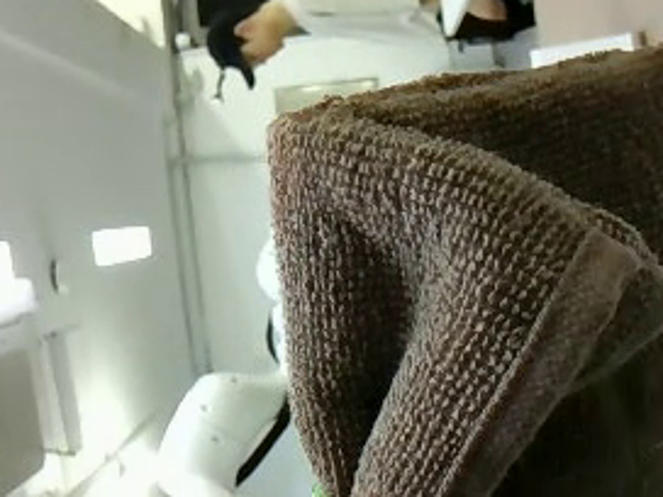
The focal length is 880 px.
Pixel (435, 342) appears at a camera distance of 0.114 meters.
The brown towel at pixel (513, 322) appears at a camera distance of 0.108 meters.
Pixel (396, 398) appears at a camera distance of 0.117 meters.
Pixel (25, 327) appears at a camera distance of 3.517 meters.
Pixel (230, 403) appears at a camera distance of 1.205 meters.
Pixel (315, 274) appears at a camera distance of 0.127 meters.
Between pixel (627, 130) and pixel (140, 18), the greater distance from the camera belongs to pixel (140, 18).
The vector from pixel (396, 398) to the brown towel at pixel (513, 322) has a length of 0.020 meters.
